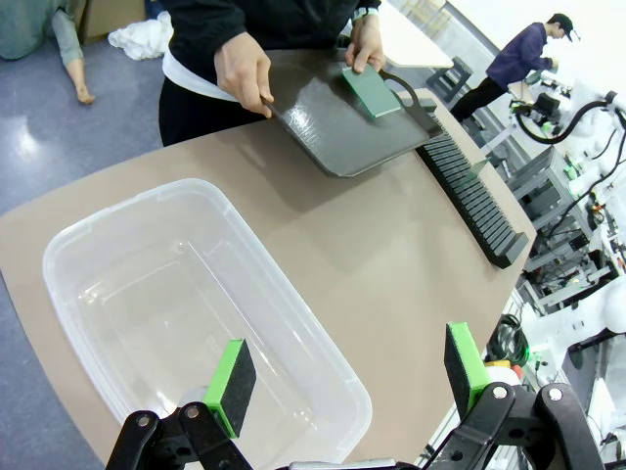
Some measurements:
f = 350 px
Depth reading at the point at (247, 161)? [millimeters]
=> 653 mm.
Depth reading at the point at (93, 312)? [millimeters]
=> 358 mm.
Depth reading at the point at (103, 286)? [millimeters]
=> 381 mm.
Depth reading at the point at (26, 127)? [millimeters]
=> 1050 mm.
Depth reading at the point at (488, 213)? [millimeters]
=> 1024 mm.
